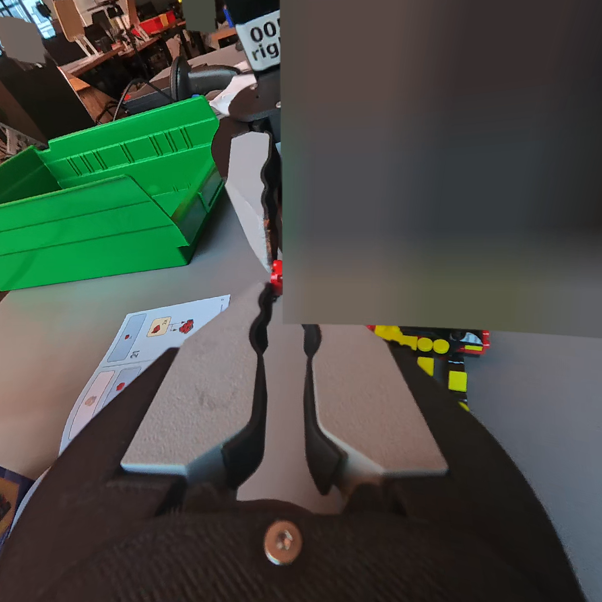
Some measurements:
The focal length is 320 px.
Relative to the camera, pixel x=441, y=445 sits at a depth of 6.8 cm.
The range from the camera to pixel x=137, y=62 is 340.0 cm.
The range from the camera to pixel x=78, y=461 is 6.1 cm.
Out of pixel x=297, y=361 and pixel x=110, y=202, closest to the camera is pixel x=297, y=361.
Seen from the camera, pixel x=61, y=7 lies at a depth of 245.3 cm.
The camera is separated from pixel x=488, y=434 by 7.1 cm.
